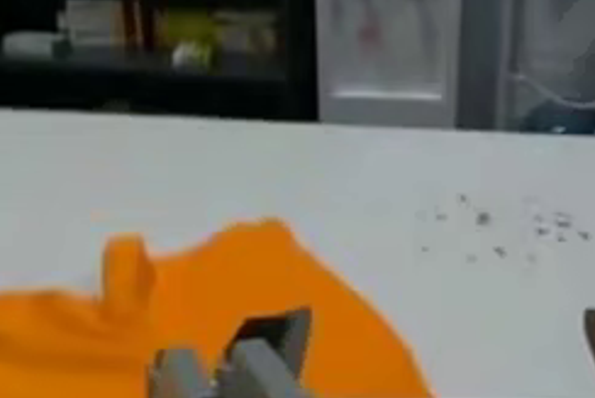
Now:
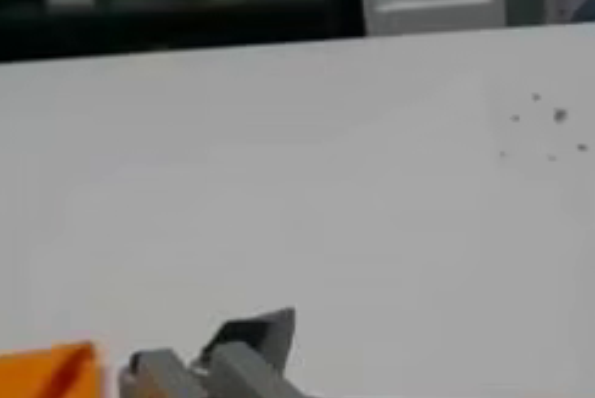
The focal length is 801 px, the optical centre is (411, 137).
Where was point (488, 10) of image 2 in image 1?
[440, 108]
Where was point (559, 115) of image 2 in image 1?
[482, 219]
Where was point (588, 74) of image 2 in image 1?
[515, 182]
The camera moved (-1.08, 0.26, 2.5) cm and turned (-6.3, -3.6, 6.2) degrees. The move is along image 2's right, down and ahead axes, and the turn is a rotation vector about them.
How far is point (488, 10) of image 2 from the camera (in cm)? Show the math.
In image 1: (440, 108)
Lens distortion: small
With the camera's turn undone = (440, 108) rotated by (6.3, 3.6, -6.2) degrees = (483, 13)
Disparity in x = 483 - 488 = -5 px, too small to triangulate
Estimated depth: about 166.6 cm
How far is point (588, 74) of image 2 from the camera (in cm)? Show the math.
In image 1: (515, 182)
Lens distortion: small
With the camera's turn undone = (515, 182) rotated by (6.3, 3.6, -6.2) degrees = (566, 80)
Disparity in x = 566 - 588 = -22 px
Pixels from centre = 566 - 411 = 155 px
Depth = (focal length * move right - pixels from centre * move ahead) / disparity = (801 * (-1.08) - 155 * 2.5) / (-22) = (-865.08 - 387.5) / (-22) = -1252.58 / (-22) = 56.9 cm
